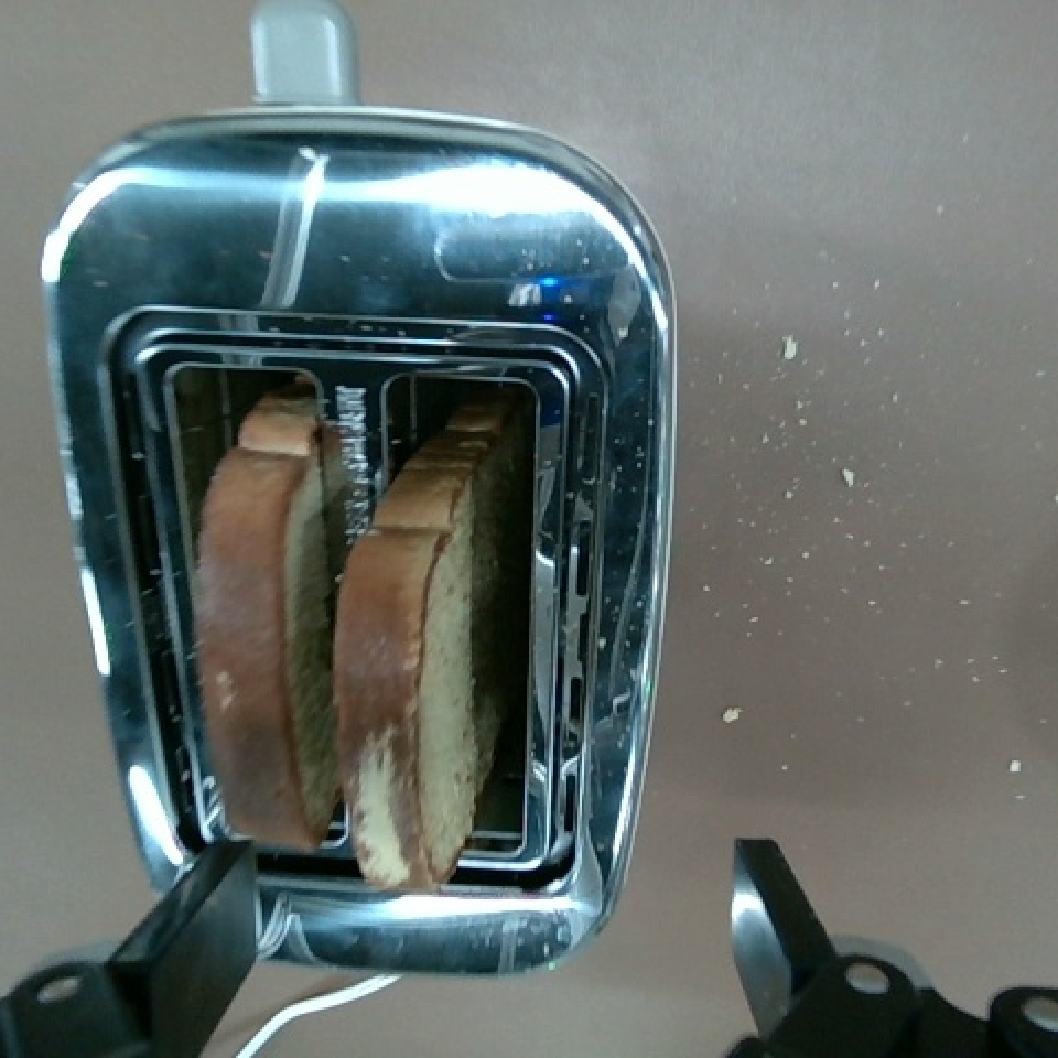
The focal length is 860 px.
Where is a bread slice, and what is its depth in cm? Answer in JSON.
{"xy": [435, 596], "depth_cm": 18.9}
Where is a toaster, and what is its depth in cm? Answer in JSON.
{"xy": [400, 258], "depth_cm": 18.8}
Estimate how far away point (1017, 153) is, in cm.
34.0
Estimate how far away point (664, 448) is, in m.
0.206
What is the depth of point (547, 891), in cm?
25.4
